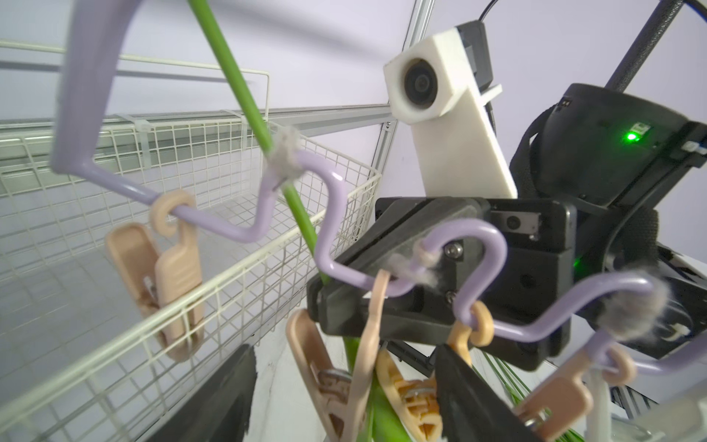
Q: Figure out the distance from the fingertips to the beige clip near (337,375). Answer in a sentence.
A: The separation between the fingertips and the beige clip near (337,375) measures 0.8 cm.
